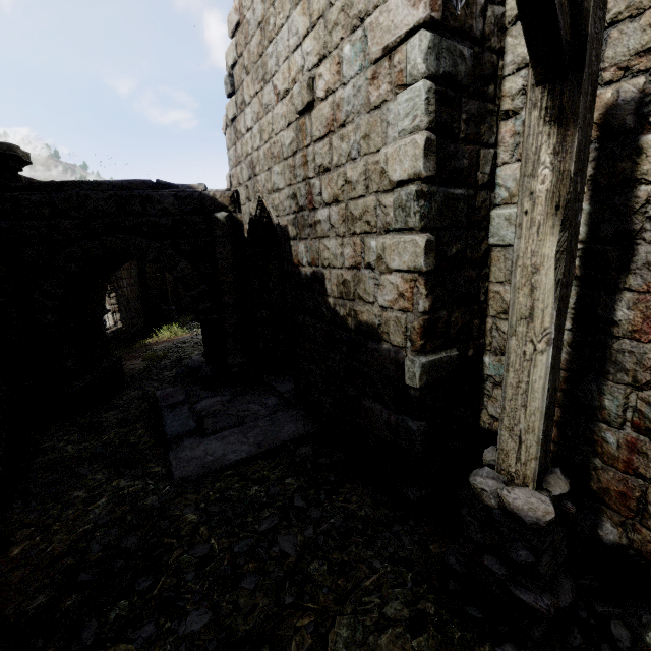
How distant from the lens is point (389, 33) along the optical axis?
2.96 metres

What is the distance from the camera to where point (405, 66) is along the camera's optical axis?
295 centimetres

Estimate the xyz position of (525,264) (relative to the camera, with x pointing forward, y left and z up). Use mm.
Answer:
(2143, -1316, 398)

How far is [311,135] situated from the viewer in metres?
4.42

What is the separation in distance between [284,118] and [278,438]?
197 inches

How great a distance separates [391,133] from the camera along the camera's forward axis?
322 cm

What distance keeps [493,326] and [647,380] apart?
1391 millimetres

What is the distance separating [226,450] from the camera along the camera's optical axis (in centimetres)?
503

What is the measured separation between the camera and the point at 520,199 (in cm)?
209

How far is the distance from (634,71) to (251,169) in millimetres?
5605

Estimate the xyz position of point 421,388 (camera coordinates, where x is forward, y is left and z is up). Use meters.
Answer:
(3.41, -1.01, -0.65)

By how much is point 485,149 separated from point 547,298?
2.10 m

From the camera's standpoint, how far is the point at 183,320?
2169 centimetres

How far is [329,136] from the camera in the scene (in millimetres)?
4094

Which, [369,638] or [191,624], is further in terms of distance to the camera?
[191,624]

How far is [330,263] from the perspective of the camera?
456cm

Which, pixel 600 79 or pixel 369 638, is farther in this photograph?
pixel 600 79

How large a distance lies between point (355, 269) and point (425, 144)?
1576 mm

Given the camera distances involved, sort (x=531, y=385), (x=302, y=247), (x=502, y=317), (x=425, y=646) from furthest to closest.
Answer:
1. (x=302, y=247)
2. (x=502, y=317)
3. (x=425, y=646)
4. (x=531, y=385)

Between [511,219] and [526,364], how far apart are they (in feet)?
6.20

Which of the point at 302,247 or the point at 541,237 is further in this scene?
the point at 302,247

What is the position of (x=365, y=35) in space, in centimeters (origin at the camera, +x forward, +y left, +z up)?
(329, -41, 293)

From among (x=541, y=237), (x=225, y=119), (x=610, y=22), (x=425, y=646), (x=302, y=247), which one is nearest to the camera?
(x=541, y=237)
